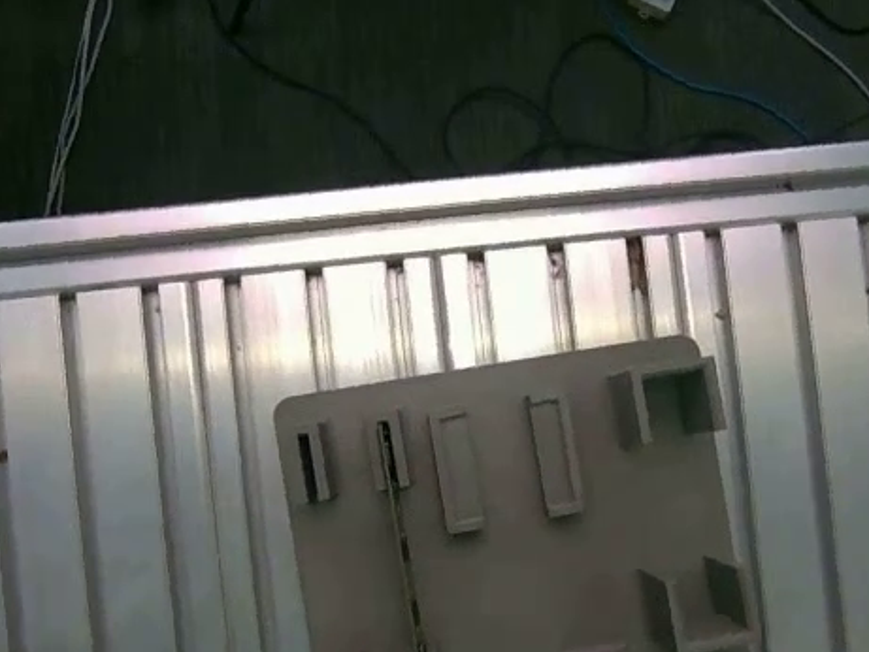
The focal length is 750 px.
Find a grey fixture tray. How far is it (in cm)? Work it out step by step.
Pixel: (555, 479)
Endpoints: (308, 612), (729, 546)
Apparent span = sqrt((729 - 308)^2 + (612 - 546)^2) = 426 px
True span: about 20.3 cm
Distance = focal length * true span / apparent span = 750 * 20.3 / 426 = 35.7 cm
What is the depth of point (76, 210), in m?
1.188
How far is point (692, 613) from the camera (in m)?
0.349
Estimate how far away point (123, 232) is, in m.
0.357
